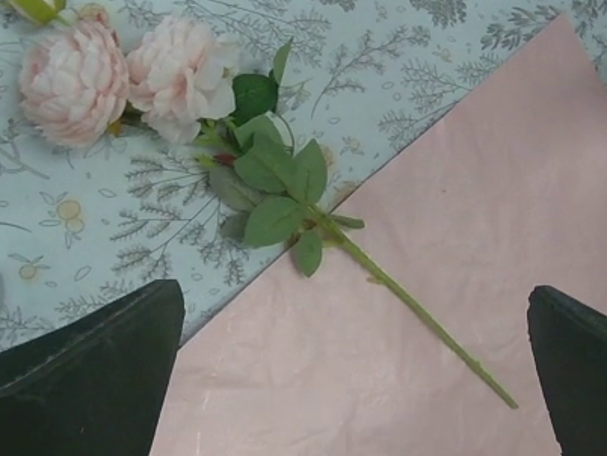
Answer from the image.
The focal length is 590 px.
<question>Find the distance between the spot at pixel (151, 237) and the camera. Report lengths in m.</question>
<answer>0.386</answer>
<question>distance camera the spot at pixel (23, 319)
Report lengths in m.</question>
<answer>0.359</answer>
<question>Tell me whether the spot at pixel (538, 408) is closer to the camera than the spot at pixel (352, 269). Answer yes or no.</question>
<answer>No.</answer>
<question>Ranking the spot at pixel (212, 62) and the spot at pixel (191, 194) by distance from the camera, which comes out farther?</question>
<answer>spot at pixel (191, 194)</answer>
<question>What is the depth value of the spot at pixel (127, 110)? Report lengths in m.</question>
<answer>0.362</answer>
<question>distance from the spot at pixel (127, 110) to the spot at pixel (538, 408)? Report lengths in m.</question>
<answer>0.410</answer>
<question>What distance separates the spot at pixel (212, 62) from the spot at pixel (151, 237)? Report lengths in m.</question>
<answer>0.119</answer>
